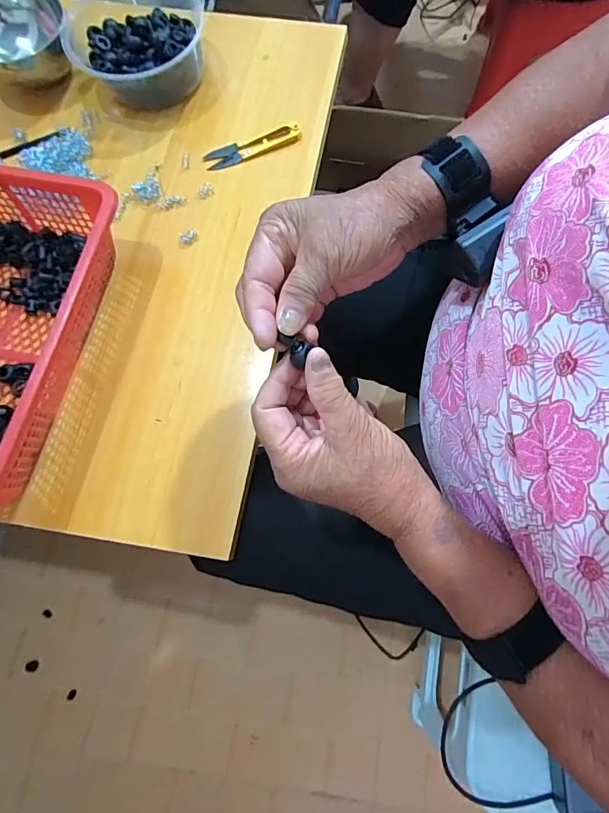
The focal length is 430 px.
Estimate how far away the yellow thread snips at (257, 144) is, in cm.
46.4
